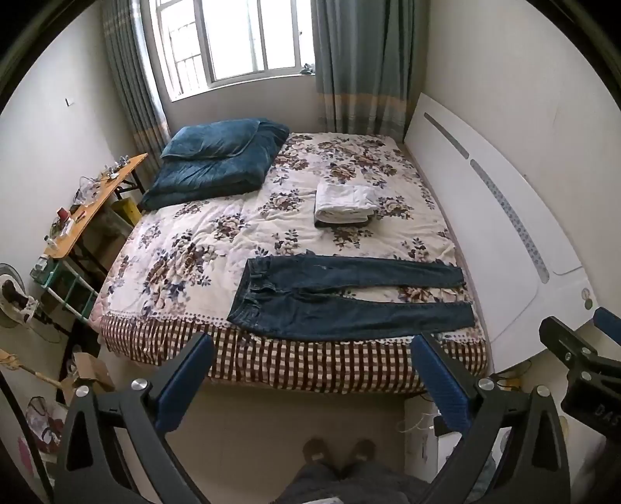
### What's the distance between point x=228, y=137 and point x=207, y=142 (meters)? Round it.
0.16 m.

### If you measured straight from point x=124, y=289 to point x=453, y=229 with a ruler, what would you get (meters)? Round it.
1.67 m.

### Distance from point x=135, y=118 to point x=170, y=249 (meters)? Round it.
1.76 m.

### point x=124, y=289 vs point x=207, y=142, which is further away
Point x=207, y=142.

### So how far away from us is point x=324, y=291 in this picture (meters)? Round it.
0.85 m.

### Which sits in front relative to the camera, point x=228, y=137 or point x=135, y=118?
Point x=228, y=137.

